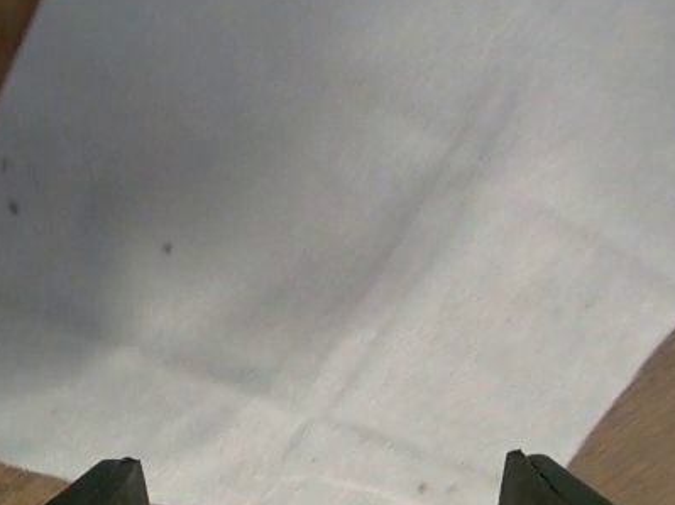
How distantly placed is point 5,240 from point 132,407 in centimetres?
3.7

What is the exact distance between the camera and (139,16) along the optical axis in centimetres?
9.5

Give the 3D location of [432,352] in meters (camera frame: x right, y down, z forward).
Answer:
(0.018, 0.020, 0.130)

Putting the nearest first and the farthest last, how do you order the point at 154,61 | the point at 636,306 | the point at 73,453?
the point at 154,61 < the point at 73,453 < the point at 636,306

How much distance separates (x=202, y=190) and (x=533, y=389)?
8.2 cm

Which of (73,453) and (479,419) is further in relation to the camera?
(479,419)

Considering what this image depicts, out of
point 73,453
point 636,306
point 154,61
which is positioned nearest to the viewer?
point 154,61

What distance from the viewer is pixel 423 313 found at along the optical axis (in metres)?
0.13

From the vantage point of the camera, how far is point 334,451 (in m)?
0.13

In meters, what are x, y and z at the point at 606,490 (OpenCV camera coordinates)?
(0.064, 0.057, 0.159)

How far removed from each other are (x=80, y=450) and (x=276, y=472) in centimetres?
3.8

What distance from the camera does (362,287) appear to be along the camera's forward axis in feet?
0.40

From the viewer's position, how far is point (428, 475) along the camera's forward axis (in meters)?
0.14

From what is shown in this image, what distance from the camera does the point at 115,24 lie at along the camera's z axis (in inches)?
3.71

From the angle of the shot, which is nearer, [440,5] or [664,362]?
[440,5]

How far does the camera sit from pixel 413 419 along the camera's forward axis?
13.6cm

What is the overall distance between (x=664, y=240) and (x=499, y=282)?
36mm

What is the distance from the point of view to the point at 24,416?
11.4 cm

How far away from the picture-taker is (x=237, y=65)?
0.10 m

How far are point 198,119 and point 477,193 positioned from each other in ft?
0.17

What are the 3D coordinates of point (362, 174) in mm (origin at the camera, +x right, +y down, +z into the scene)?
(4, -13, 113)

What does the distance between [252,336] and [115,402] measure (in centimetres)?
2.7

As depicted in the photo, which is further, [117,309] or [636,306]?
[636,306]
